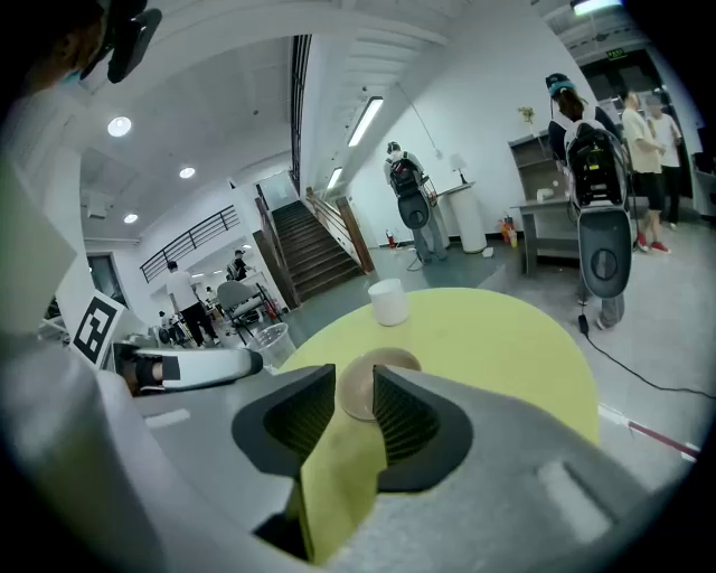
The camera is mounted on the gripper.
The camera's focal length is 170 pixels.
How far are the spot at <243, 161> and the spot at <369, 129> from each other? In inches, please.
191.8 in.
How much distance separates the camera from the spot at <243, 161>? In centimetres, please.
458.4 cm.
